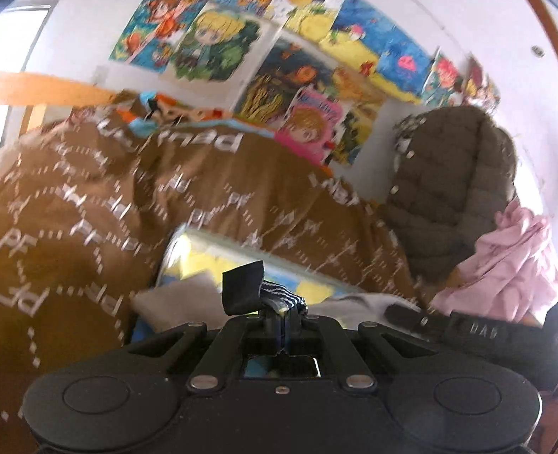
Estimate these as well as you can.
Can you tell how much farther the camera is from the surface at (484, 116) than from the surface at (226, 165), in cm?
19.0 centimeters
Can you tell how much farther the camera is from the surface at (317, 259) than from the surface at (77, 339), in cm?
36.8 centimeters
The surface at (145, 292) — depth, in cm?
20.5 centimeters
